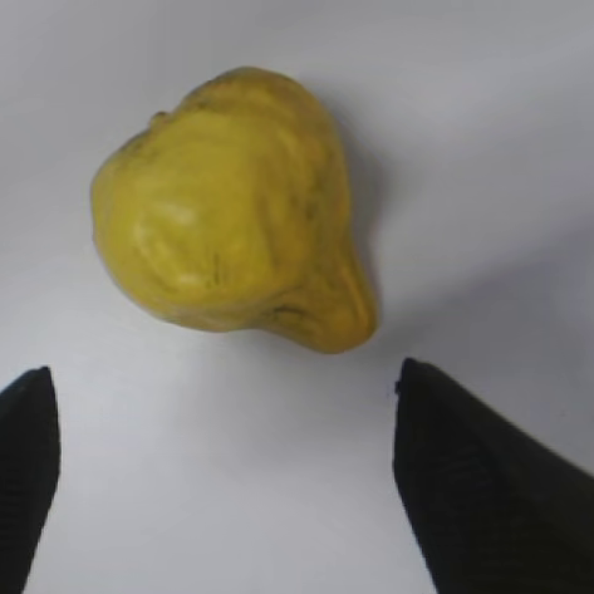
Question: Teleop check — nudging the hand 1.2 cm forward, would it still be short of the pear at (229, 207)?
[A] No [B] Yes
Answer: [B] Yes

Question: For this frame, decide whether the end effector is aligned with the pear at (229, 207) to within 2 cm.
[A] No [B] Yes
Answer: [A] No

